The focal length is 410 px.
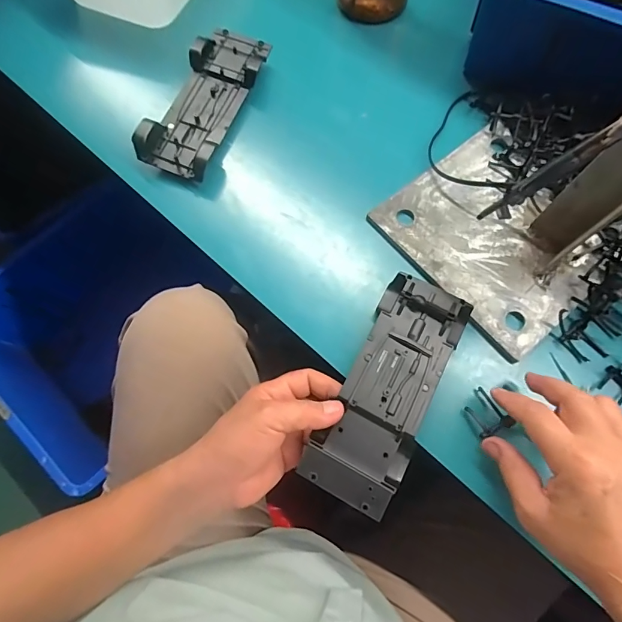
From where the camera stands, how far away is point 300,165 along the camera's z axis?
449mm

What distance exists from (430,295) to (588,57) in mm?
271

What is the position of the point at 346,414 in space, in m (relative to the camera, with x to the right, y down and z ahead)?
(0.029, 0.083, 0.329)

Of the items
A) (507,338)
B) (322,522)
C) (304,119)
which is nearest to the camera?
(507,338)

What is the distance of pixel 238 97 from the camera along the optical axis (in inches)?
17.69

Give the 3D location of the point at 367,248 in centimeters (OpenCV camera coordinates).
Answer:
(5.5, -6.1, 40.4)

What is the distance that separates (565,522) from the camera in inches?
10.01

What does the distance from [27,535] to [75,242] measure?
757 mm

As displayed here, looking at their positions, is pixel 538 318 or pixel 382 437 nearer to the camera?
pixel 382 437

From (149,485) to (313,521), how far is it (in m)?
0.466

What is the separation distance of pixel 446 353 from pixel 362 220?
0.157 meters

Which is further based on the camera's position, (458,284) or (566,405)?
(458,284)

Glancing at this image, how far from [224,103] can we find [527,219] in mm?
338

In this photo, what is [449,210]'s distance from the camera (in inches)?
16.21

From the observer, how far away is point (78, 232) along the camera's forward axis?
0.913m

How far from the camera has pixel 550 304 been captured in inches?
14.90

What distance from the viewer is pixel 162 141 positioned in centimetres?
42.0

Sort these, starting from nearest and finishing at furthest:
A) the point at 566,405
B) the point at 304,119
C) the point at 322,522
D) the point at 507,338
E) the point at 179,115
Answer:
the point at 566,405 → the point at 507,338 → the point at 179,115 → the point at 304,119 → the point at 322,522

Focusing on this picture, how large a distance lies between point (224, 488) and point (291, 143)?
0.361 m

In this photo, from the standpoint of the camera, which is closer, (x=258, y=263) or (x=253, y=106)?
(x=258, y=263)

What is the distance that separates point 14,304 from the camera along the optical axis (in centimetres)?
89.6

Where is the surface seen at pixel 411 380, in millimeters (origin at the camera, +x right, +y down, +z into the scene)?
(83, 58, 338)

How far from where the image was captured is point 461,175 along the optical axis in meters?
0.428
